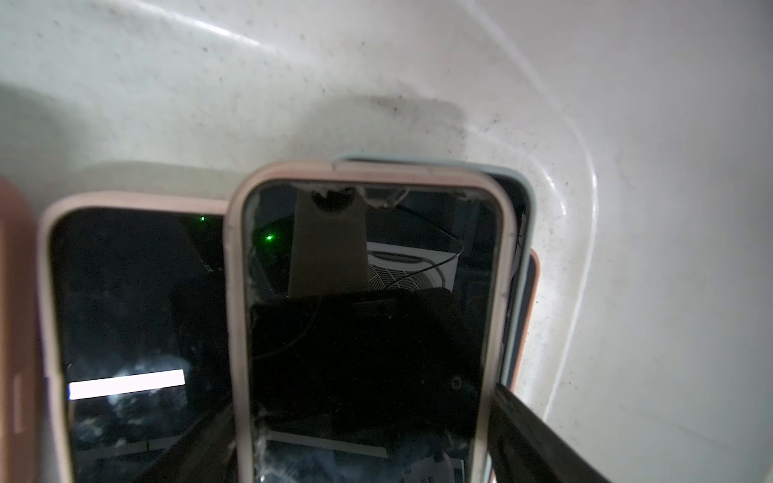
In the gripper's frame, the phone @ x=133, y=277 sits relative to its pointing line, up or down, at 5 centimeters up.
